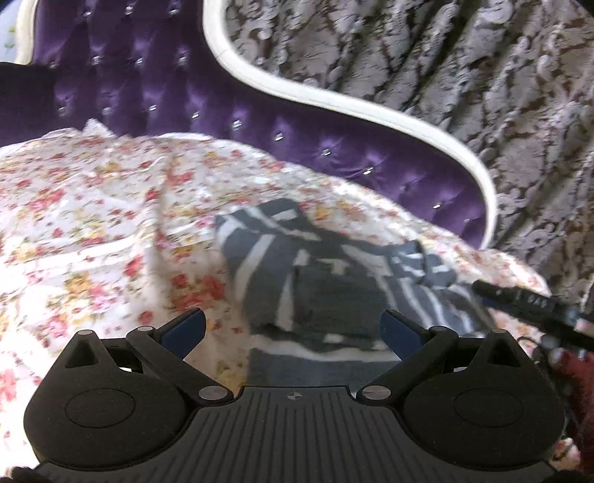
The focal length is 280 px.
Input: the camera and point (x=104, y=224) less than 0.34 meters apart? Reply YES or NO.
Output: YES
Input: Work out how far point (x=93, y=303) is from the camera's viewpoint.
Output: about 17.8 centimeters
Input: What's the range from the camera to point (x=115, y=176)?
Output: about 31.5 centimeters
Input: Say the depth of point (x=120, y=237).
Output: about 24.1 centimeters
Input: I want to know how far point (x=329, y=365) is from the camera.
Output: about 20.1 centimeters
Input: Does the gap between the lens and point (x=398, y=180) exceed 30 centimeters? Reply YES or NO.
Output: YES
